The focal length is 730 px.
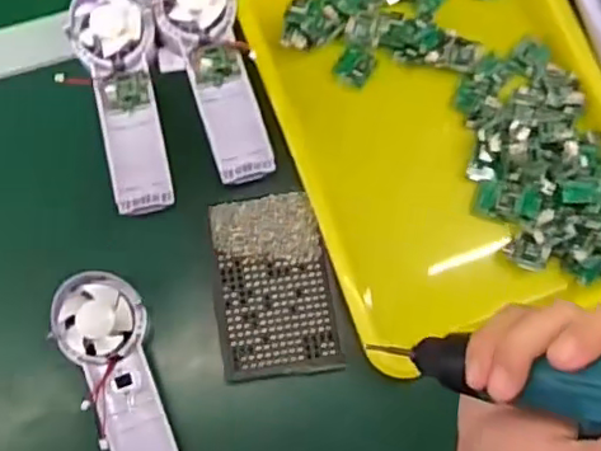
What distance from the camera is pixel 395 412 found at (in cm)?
59.0

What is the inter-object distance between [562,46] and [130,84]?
340mm

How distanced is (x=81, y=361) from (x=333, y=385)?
20.4 centimetres

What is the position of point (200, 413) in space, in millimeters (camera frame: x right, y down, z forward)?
(-79, 148, 572)

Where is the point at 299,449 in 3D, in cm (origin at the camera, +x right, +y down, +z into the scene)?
(-0.1, 18.0, 58.6)

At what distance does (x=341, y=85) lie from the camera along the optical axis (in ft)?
1.915

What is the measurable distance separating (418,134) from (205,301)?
21.8 cm

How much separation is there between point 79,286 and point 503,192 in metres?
0.321

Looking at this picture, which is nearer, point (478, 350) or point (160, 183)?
point (478, 350)

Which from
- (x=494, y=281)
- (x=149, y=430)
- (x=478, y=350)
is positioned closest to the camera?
(x=478, y=350)

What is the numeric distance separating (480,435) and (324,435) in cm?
25.3

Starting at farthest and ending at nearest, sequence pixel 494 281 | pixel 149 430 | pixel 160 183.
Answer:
pixel 494 281 → pixel 160 183 → pixel 149 430

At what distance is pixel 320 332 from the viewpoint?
530 millimetres

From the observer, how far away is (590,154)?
0.554 metres

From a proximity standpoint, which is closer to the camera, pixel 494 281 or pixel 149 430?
pixel 149 430

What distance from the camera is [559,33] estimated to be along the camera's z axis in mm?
584

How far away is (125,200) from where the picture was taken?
1.746ft

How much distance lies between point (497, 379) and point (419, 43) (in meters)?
0.330

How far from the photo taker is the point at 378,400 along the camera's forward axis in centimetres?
59.2

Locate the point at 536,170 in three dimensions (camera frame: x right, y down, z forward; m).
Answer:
(0.178, -0.041, 0.554)

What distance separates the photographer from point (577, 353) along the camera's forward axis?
0.298m

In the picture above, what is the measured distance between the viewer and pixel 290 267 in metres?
0.540
